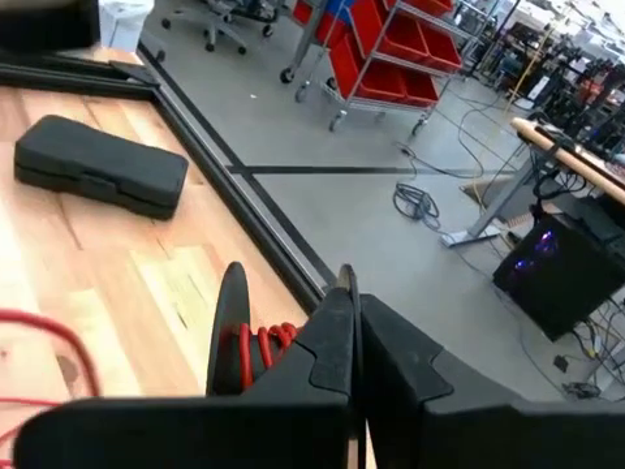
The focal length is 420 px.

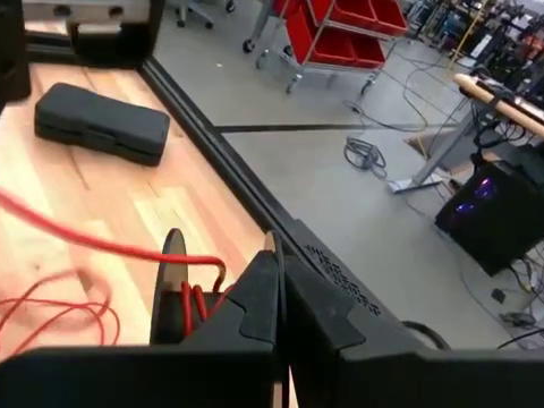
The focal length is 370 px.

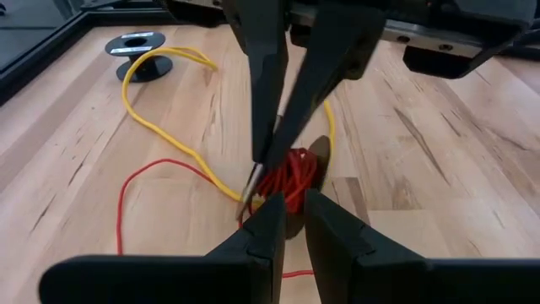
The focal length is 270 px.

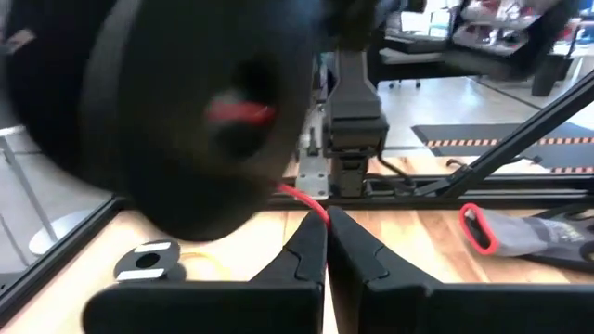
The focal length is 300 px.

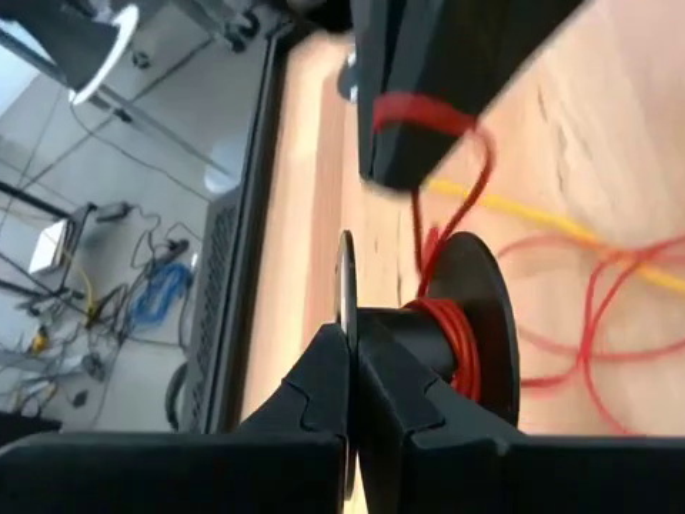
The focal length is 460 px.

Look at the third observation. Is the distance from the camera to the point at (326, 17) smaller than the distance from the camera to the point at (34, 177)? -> yep
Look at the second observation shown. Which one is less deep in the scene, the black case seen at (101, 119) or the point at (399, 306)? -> the black case seen at (101, 119)
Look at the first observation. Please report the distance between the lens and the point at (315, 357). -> about 0.07 m
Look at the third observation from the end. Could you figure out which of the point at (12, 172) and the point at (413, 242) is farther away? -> the point at (12, 172)
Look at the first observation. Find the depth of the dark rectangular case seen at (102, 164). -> about 0.43 m
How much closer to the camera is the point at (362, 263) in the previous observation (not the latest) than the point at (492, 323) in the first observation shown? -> 1.96 m
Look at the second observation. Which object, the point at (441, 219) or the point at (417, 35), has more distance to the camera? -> the point at (417, 35)
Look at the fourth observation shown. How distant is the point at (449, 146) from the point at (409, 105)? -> about 1.16 m
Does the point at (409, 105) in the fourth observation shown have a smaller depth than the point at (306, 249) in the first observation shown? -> nope
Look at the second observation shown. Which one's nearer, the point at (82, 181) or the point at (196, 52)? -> the point at (82, 181)
